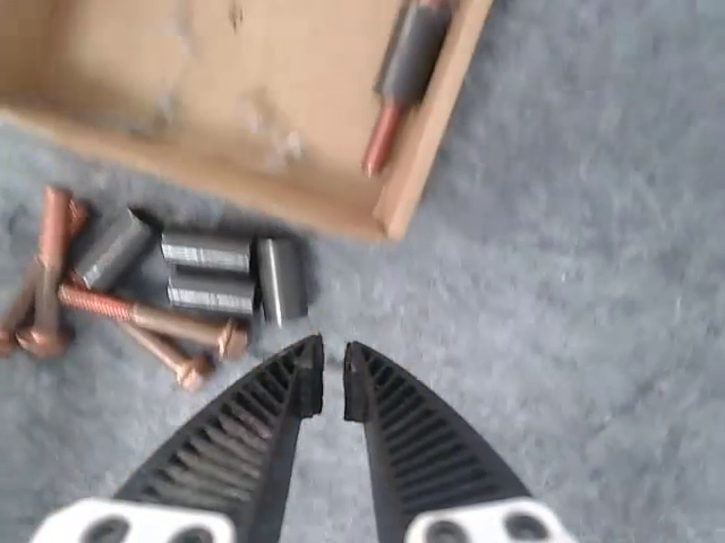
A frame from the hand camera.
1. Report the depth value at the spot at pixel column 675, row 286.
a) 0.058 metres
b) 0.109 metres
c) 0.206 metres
c
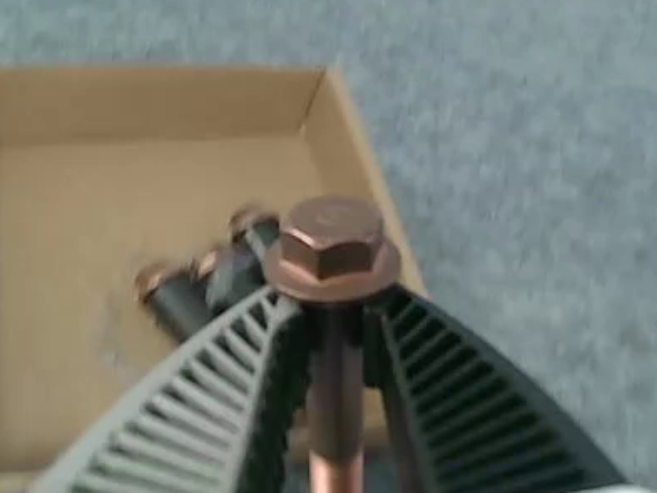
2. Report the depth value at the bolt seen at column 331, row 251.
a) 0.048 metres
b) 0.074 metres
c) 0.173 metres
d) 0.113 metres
d
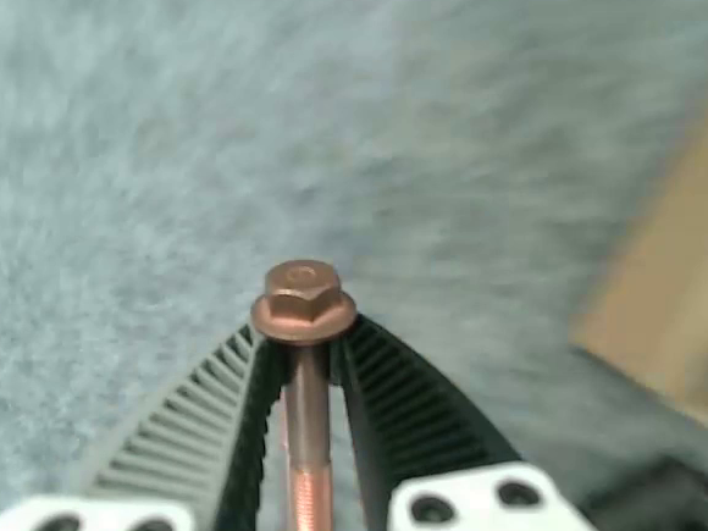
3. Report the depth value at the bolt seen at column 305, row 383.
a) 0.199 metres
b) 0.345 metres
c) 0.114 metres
c
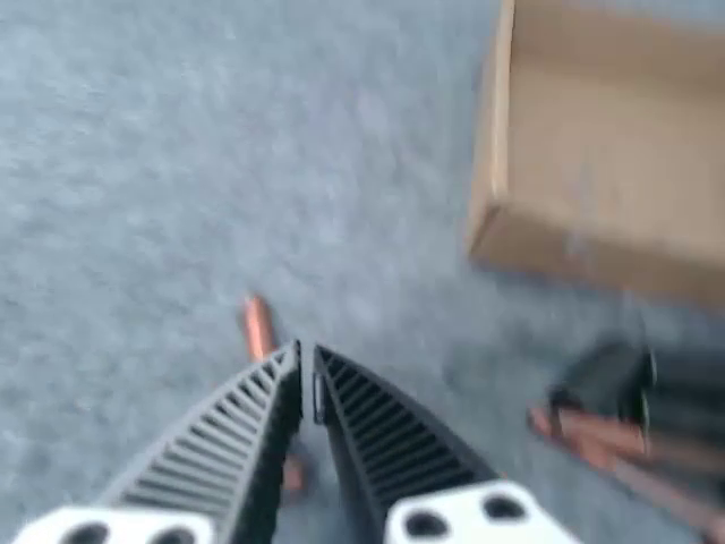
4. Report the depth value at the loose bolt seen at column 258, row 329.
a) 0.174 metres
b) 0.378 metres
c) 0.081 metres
a
